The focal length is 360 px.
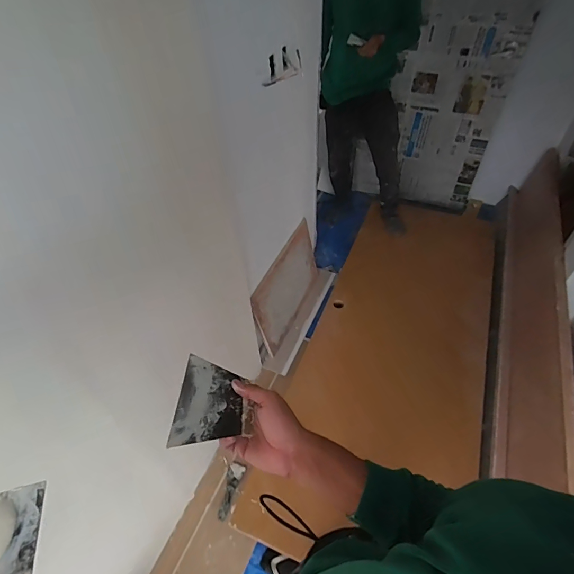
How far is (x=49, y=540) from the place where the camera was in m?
0.978

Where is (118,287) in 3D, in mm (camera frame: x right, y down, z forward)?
(-403, 1, 866)

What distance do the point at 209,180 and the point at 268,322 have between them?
34.68 inches

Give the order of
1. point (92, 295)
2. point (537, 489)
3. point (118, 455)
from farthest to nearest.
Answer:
1. point (118, 455)
2. point (92, 295)
3. point (537, 489)

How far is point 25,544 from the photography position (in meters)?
0.300

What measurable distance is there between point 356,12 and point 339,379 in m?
1.640

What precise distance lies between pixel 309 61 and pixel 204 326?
1047 mm

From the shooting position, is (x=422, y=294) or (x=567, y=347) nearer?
(x=567, y=347)

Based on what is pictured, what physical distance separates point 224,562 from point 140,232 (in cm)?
118.5

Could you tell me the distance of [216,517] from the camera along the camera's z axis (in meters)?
1.351

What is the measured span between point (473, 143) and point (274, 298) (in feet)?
5.010

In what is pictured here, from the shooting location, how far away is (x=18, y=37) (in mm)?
582

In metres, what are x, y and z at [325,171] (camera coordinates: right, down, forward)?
(0.276, -0.832, 2.597)

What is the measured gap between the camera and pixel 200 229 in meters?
0.961

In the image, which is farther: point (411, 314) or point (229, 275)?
point (411, 314)

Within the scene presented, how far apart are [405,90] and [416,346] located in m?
1.427

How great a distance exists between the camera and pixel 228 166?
984 mm

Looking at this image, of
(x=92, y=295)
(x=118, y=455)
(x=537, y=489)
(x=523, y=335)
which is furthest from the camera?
(x=523, y=335)

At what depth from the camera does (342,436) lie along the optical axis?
4.679 feet

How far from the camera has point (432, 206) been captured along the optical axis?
2.538 meters

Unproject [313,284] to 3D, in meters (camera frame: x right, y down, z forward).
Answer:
(0.147, -0.016, 2.026)

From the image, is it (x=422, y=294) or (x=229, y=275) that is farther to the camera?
(x=422, y=294)

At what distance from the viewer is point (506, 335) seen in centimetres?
160.2
